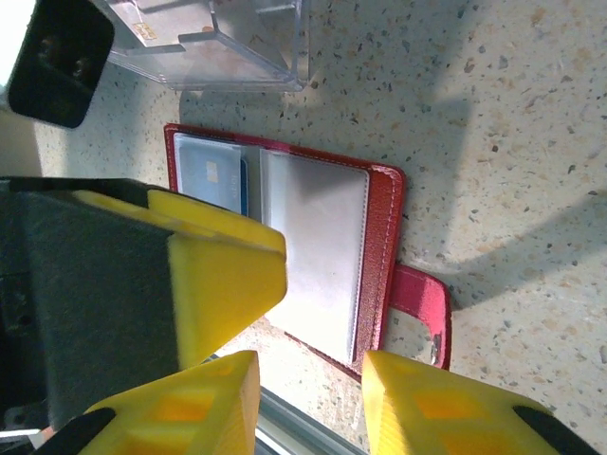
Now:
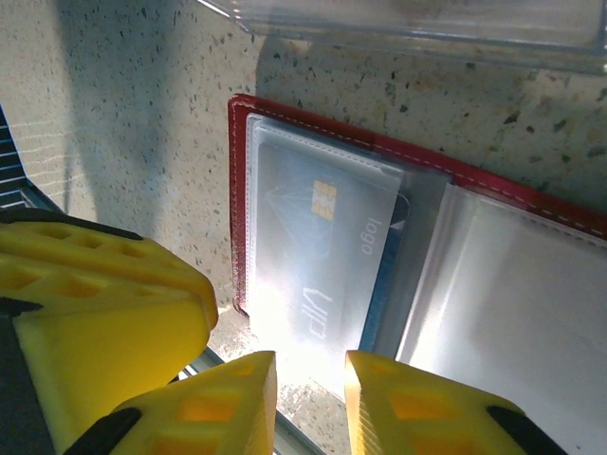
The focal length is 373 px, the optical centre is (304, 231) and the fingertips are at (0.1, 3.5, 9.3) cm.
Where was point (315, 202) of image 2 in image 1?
[208, 174]
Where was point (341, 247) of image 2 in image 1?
[223, 197]
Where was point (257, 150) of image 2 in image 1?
[178, 151]
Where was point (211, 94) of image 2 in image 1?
[156, 128]
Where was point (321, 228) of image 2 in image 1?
[213, 189]
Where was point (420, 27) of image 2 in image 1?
[234, 78]
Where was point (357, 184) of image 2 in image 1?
[224, 158]
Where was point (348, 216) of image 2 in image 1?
[223, 178]
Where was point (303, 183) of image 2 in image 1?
[201, 165]
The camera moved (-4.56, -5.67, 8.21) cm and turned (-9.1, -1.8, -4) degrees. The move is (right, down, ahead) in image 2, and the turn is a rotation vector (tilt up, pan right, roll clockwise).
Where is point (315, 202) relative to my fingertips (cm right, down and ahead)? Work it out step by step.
Match in image 1: (208, 174)
Lens distortion: small
Without the rotation = (208, 174) rotated by (9.1, 1.8, 4) degrees = (223, 106)
Disparity in y = 106 - 202 = -96 px
Pixels from centre = 106 - 231 = -125 px
Depth = (focal length * move down - pixels from centre * move ahead) / disparity = (373 * (-5.67) - (-125) * 8.21) / (-96) = (-2114.91 - (-1026.25)) / (-96) = -1088.66 / (-96) = 11.3 cm
Right of the camera = (x - centre x) * depth / focal length = (315 - 304) * 11.3 / 373 = 0.3 cm
Down from the camera = (y - centre y) * depth / focal length = (202 - 231) * 11.3 / 373 = -0.9 cm
From the fingertips = (right, down, depth) - fingertips = (0.3, -0.9, 11.3) - (0.1, 3.5, 9.3) = (0.2, -4.4, 2.0) cm
Between the fingers? no
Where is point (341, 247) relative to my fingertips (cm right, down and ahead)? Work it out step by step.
Match in image 1: (223, 197)
Lens distortion: small
Without the rotation = (223, 197) rotated by (9.1, 1.8, 4) degrees = (238, 131)
Disparity in y = 131 - 247 = -116 px
Pixels from centre = 131 - 231 = -100 px
Depth = (focal length * move down - pixels from centre * move ahead) / disparity = (373 * (-5.67) - (-100) * 8.21) / (-116) = (-2114.91 - (-821)) / (-116) = -1293.91 / (-116) = 11.2 cm
Right of the camera = (x - centre x) * depth / focal length = (341 - 304) * 11.2 / 373 = 1.1 cm
Down from the camera = (y - centre y) * depth / focal length = (247 - 231) * 11.2 / 373 = 0.5 cm
From the fingertips = (right, down, depth) - fingertips = (1.1, 0.5, 11.2) - (0.1, 3.5, 9.3) = (1.0, -3.0, 1.9) cm
Between the fingers? no
